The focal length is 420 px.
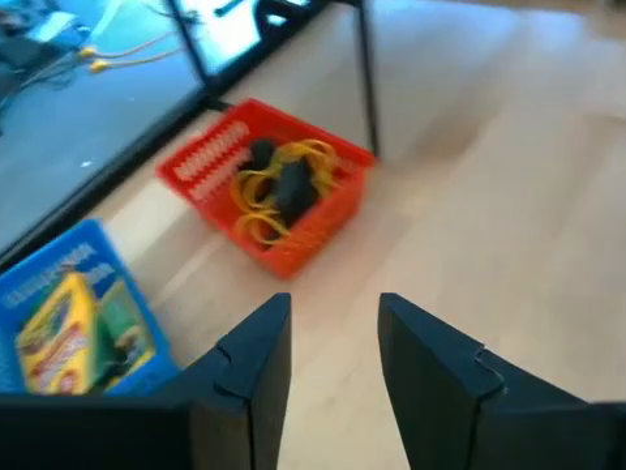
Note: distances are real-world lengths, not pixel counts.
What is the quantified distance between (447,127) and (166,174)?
0.255 metres

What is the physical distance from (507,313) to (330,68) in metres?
0.341

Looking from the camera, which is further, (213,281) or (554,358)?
(213,281)

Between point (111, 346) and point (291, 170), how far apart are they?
17.7 cm

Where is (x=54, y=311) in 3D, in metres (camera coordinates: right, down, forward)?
(-0.194, 0.057, 0.305)

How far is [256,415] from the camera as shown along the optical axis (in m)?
0.060

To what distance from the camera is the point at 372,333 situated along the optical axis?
11.21 inches

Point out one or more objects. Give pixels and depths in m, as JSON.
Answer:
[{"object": "blue basket", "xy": [69, 320], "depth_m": 0.293}]

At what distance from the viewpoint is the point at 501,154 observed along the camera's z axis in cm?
35.9

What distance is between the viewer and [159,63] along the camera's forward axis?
2.390 metres

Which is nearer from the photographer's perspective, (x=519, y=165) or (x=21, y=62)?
(x=519, y=165)

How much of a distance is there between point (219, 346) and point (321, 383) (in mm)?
213

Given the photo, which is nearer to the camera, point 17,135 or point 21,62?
point 17,135

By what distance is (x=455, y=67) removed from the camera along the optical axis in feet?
1.458

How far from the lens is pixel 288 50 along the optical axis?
533 mm

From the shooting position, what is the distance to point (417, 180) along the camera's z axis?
1.179 feet

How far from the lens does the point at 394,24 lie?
0.520 metres

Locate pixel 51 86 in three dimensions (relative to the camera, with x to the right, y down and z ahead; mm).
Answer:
(-1612, -911, 2517)
